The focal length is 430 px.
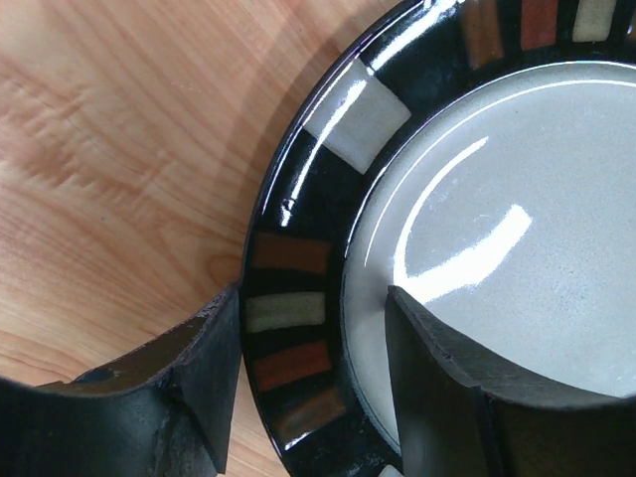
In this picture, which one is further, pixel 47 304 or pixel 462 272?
pixel 462 272

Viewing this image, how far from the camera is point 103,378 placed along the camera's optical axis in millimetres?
70

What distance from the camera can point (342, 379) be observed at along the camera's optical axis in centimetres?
14.8

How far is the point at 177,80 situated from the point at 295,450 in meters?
0.125

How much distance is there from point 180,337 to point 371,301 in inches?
2.88

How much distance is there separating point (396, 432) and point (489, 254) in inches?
2.89

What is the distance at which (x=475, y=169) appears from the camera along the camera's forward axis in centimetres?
14.3

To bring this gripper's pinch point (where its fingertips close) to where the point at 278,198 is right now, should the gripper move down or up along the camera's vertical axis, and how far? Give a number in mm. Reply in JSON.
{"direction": "up", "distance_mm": 31}

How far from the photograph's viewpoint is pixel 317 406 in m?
0.146

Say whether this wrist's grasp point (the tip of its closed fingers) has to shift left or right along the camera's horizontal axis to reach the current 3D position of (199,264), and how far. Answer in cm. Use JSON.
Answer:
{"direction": "left", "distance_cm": 4.0}

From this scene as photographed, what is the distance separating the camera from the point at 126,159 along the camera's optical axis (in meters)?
0.125

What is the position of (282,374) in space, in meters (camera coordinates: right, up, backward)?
(-0.012, -0.045, -0.142)

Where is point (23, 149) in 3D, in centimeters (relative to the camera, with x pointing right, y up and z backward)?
(-7.7, 2.3, -11.2)

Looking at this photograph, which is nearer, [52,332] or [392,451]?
[52,332]

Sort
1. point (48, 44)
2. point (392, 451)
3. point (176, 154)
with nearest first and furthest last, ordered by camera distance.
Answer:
point (48, 44) → point (176, 154) → point (392, 451)

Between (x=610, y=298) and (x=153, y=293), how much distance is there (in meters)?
0.162

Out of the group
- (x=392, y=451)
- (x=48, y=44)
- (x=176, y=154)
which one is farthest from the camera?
(x=392, y=451)

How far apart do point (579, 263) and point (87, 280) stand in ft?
0.542

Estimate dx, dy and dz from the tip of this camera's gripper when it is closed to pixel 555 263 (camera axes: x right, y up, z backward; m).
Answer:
(0.085, 0.010, -0.004)

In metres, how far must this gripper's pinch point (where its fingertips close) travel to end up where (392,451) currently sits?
0.065

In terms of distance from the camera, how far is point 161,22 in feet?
0.400

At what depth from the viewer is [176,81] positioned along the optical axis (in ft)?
0.418

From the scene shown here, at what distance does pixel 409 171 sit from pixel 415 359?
66mm

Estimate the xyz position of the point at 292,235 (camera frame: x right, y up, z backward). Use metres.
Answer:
(-0.008, 0.001, -0.135)

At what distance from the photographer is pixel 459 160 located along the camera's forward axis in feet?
0.465

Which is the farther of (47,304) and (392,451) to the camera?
(392,451)

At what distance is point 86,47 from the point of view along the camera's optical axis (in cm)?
11.4
